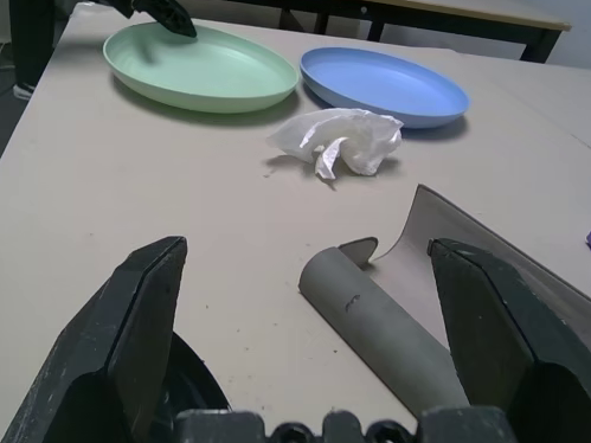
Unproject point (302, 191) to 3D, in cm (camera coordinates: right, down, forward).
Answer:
(0.5, -2.2, 34.1)

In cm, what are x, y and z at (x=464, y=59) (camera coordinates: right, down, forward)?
(27.3, -26.3, 77.1)

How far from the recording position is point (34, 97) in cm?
35.2

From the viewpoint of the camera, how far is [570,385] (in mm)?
77

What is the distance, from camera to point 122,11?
475 mm

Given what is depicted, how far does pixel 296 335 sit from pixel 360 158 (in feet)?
0.596

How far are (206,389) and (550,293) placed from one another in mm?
172

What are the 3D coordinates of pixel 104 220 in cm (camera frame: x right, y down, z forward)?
(-11.0, -0.1, 26.2)

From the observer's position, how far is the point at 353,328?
0.232m

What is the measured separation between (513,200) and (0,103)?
6.284 ft

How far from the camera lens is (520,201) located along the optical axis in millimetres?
407

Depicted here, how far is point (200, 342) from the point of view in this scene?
0.214 metres

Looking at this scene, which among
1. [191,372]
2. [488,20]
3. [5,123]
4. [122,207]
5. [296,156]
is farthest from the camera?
[5,123]

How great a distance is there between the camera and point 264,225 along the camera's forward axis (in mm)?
297

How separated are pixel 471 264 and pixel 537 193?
368 millimetres

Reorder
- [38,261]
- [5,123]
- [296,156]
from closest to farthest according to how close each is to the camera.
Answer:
[38,261]
[296,156]
[5,123]

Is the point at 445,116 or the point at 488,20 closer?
the point at 445,116

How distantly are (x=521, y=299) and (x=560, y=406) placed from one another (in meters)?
0.022

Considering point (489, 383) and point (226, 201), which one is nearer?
point (489, 383)

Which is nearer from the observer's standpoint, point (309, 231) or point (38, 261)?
point (38, 261)

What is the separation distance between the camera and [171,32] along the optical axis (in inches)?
20.11

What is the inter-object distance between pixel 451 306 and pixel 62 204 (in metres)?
0.232

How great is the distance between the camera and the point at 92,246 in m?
0.244
